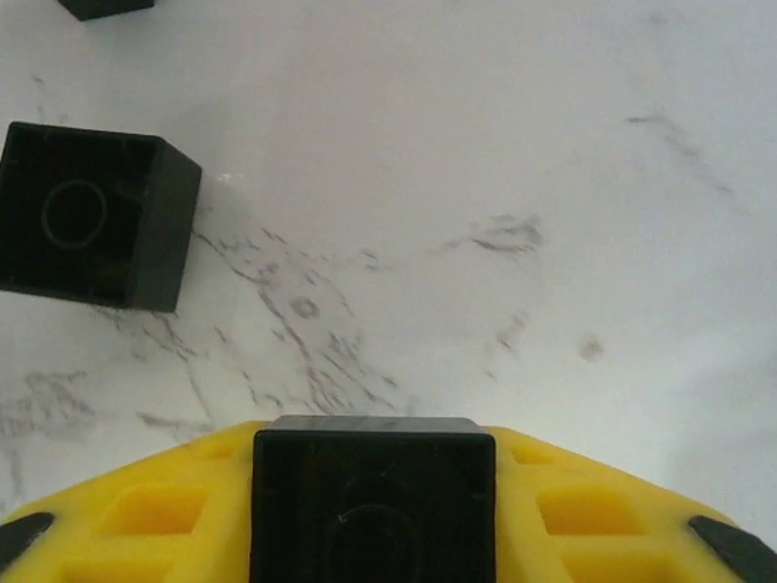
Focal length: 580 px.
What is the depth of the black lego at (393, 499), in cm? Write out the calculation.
Actual size ≈ 3.1 cm
Edges: (251, 499), (495, 499)
Size in pixels = 495 - 251 = 244 px
Distance from the camera = focal length × actual size / size in pixels = 580 × 3.1 / 244 = 7.4 cm
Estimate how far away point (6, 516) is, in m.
0.12
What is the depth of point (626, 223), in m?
0.12
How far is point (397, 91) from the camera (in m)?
0.13
